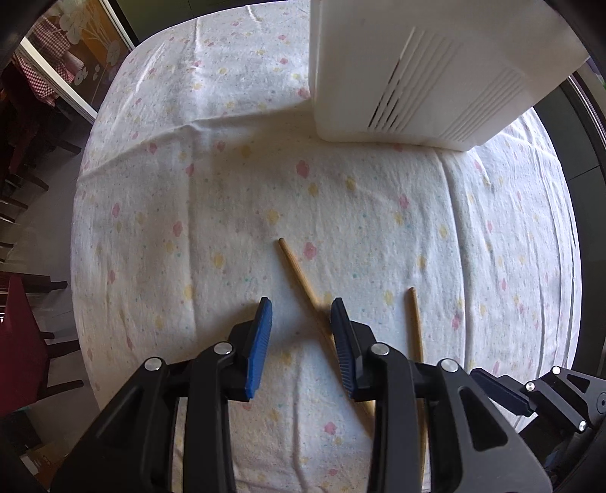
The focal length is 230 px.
Question: Checking: how far is the surface at (252, 65) from my camera right now? Reply in plain English.
Answer: Its depth is about 0.154 meters.

Question: Checking: how far is the white slotted utensil holder at pixel (424, 68) from my camera right now? Reply in plain English.
Answer: Its depth is about 0.069 meters.

Question: Checking: how far is the surface at (439, 424) from my camera right now? Reply in plain English.
Answer: Its depth is about 0.048 meters.

Question: Checking: how far is the surface at (405, 193) from my camera right now? Reply in plain English.
Answer: Its depth is about 0.139 meters.

Question: Checking: how far is the surface at (159, 337) from my camera right now? Reply in plain English.
Answer: Its depth is about 0.125 meters.

